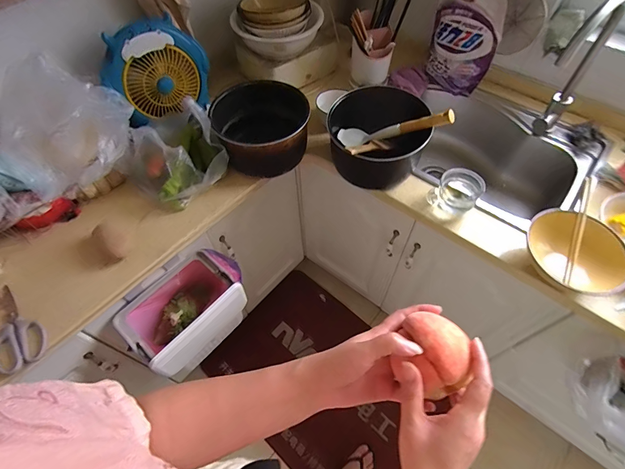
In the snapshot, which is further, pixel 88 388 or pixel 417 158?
pixel 417 158

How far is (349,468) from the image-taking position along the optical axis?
1.132m

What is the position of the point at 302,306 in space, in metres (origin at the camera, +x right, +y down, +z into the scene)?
(-0.045, 0.316, 1.503)

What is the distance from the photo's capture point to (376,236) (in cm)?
117.2

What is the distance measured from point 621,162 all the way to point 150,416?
1077 mm

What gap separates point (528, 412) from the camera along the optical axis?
1.044 meters

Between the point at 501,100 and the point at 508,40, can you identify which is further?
the point at 501,100

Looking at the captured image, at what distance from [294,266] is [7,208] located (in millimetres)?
921

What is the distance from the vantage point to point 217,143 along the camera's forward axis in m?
0.745

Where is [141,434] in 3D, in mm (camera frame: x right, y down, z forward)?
(-157, 184, 314)

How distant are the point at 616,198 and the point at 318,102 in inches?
28.12

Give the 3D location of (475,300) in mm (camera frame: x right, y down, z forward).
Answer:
(417, 168, 875)

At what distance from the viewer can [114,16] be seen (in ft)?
2.913

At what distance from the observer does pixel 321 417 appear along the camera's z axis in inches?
47.91

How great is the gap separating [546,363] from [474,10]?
991 millimetres

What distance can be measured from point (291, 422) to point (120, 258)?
1.719 feet

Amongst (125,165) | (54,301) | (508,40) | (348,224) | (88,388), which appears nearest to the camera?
(88,388)

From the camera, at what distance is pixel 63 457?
0.630 feet

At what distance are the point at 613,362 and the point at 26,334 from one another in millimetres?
1107

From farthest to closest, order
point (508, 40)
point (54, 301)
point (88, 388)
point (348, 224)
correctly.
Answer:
1. point (348, 224)
2. point (508, 40)
3. point (54, 301)
4. point (88, 388)

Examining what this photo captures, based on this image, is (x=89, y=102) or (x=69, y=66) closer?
(x=89, y=102)

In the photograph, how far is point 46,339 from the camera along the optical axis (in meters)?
0.632

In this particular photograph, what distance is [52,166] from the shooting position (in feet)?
2.366
